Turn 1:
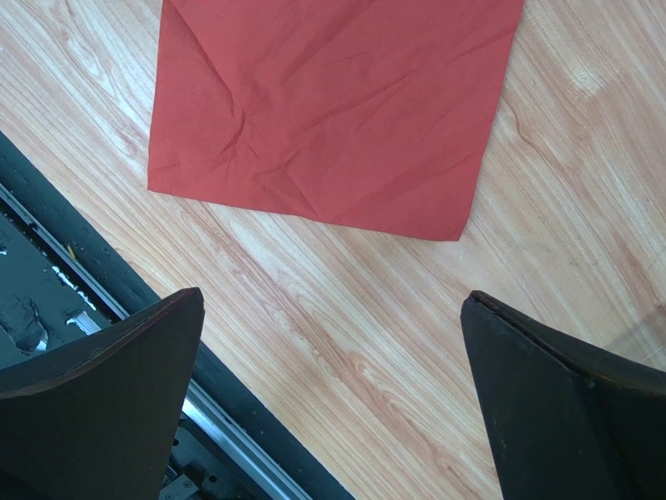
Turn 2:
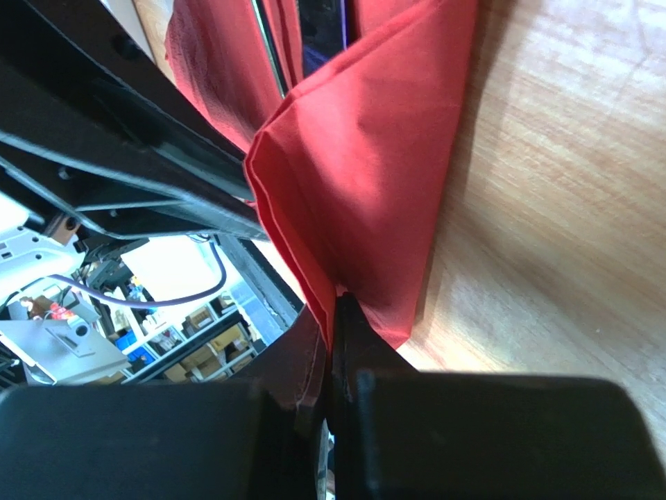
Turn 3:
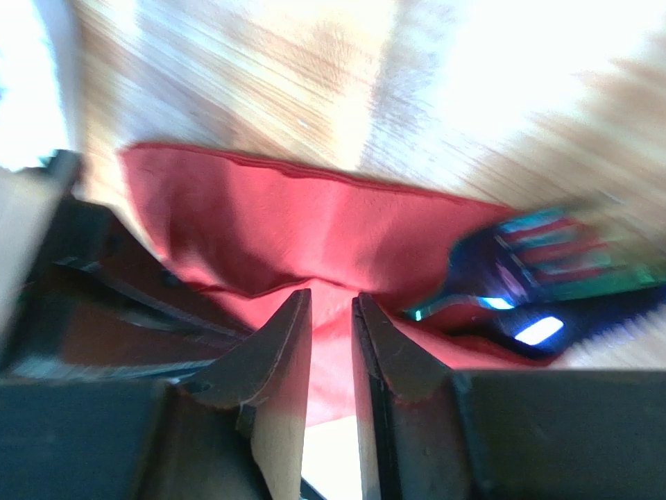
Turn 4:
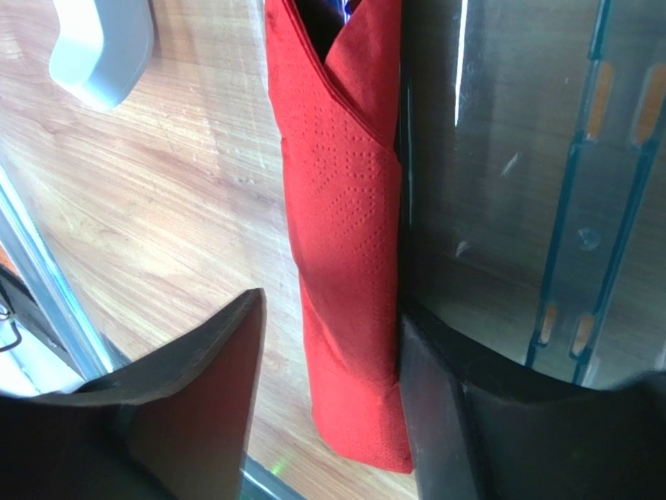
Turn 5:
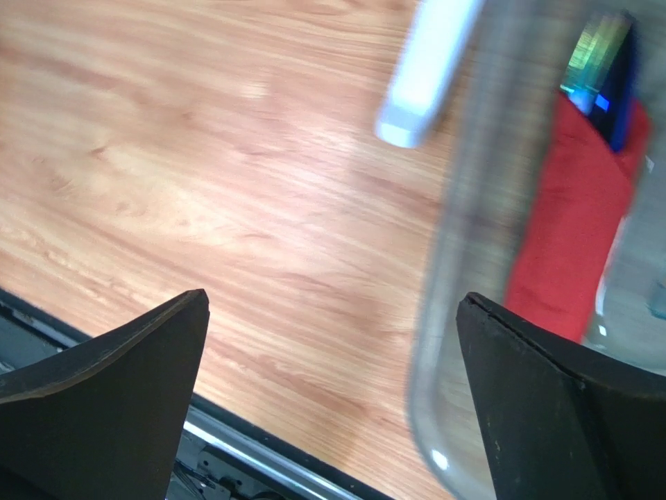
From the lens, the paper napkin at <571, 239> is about 25.7 cm away.
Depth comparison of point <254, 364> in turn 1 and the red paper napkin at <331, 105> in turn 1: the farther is point <254, 364> in turn 1.
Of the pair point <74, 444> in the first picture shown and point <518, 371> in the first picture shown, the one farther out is point <518, 371> in the first picture shown.
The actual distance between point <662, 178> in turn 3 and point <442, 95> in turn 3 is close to 4.9 cm.
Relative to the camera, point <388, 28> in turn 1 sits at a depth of 25.4 cm.
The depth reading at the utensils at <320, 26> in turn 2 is 10.0 cm.
